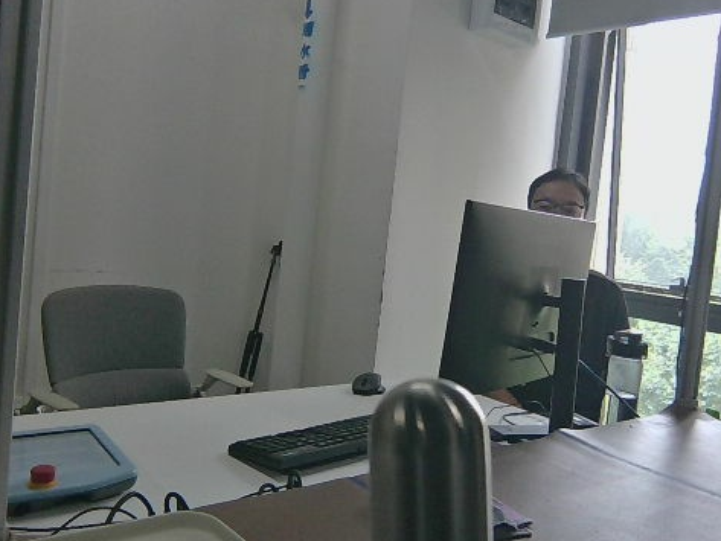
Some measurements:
What's the z-distance of point x=70, y=326 from the camera? Round it.
Answer: About 200 cm.
Please report how much more distance separates the camera from point x=122, y=364 than from point x=390, y=520. Round it.
Answer: About 201 cm.
Could you estimate how far point x=636, y=454 is from the camera? Round it.
Answer: About 103 cm.
Can you tell how far point x=49, y=518 is from the camera? Round it.
Answer: About 88 cm.
